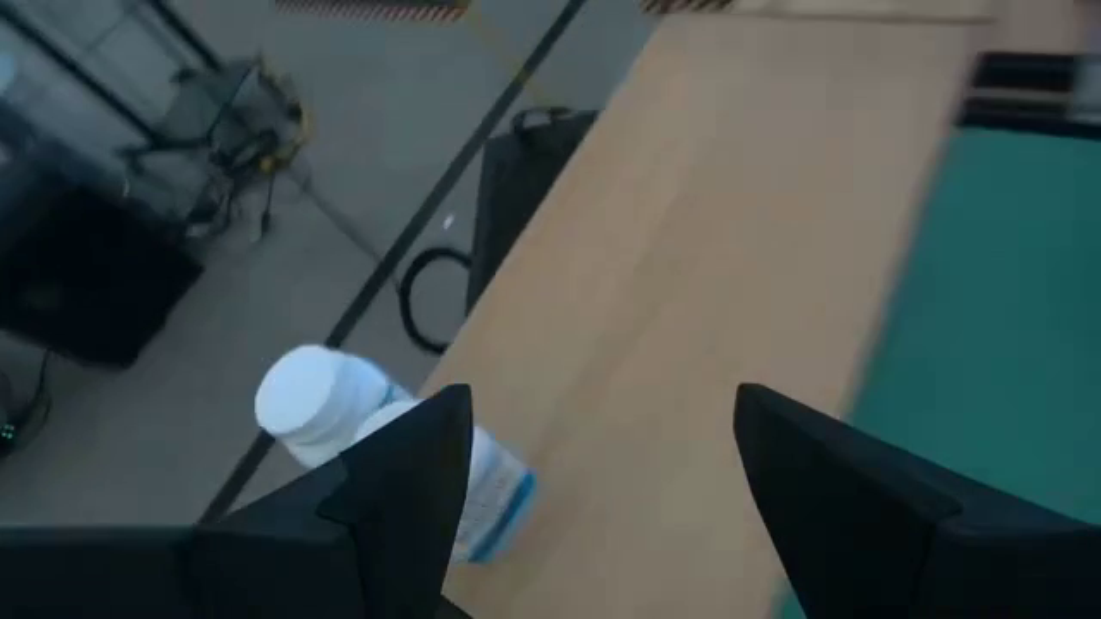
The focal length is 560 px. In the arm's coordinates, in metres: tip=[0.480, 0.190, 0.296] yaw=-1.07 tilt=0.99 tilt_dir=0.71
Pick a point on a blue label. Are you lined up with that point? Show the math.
Blue label: at (510, 511)
Where the gripper would land if it went straight down: (692, 560)
Offset right in the picture: about -0.073 m
Offset up in the picture: about 0.021 m
Picture right, in the arm's axes = (cos(yaw), sin(yaw)) = (cos(-1.07), sin(-1.07)) = (0.480, -0.877)
Picture up, in the arm's axes = (-sin(yaw), cos(yaw)) = (0.877, 0.480)
Move = offset right * picture right + offset up * picture up = -0.073 * (0.480, -0.877) + 0.021 * (0.877, 0.480) = (-0.017, 0.074) m
New position = tip + move = (0.480, 0.190) + (-0.017, 0.074) = (0.463, 0.264) m
Length of the move = sqrt((-0.017)^2 + 0.074^2) = 0.076 m
Lined up (within 0.02 m)? 0.076 >= 0.02, so no
